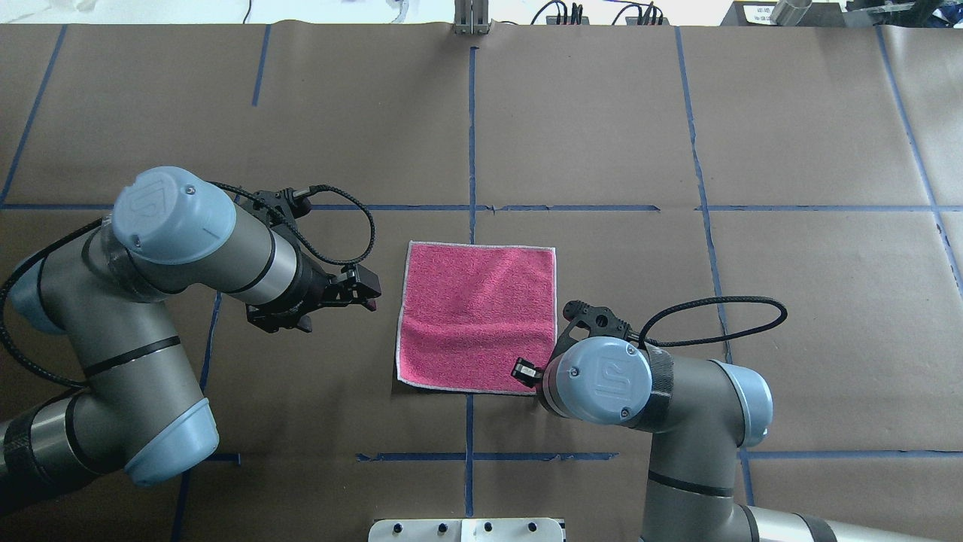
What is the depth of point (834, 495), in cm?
74.1
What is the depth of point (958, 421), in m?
0.783
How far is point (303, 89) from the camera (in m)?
0.977
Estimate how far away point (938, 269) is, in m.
0.863
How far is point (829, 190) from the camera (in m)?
0.911
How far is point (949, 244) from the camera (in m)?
0.886
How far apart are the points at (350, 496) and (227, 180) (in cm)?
56.5
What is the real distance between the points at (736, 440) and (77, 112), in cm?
116.4
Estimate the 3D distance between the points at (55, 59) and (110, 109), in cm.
16.7
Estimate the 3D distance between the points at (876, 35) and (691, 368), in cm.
97.0
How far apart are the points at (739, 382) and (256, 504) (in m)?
0.644
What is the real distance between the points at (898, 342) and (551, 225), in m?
0.571
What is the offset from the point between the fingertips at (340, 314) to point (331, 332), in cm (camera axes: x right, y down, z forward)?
-4.8, 3.9, 12.6
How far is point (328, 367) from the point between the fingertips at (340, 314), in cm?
14.3
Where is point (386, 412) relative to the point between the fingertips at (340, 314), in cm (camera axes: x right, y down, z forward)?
4.5, 15.1, 8.2
